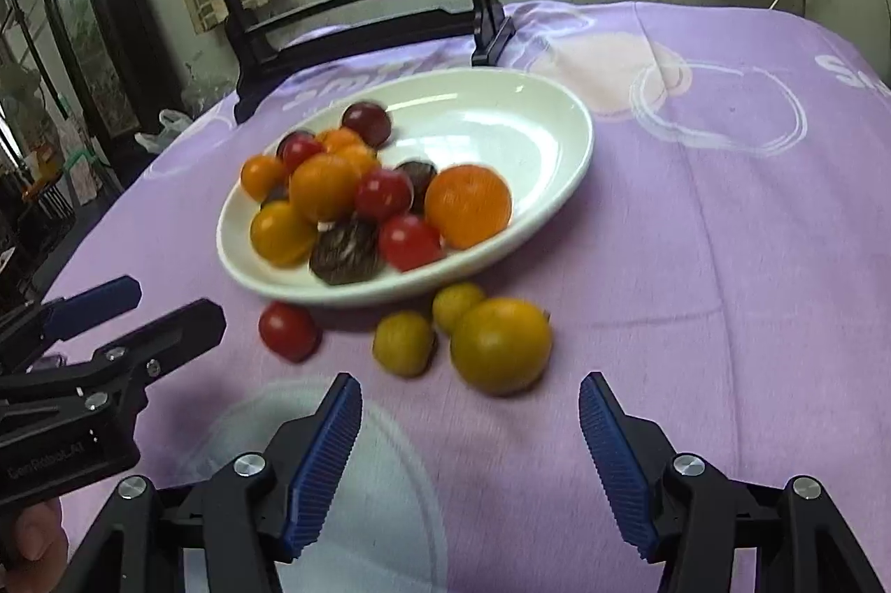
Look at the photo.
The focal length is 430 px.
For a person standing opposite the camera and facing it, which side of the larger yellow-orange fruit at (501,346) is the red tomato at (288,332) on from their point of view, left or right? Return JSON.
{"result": "right"}

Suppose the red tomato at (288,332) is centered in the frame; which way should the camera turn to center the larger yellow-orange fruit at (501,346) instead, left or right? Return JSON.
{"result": "right"}

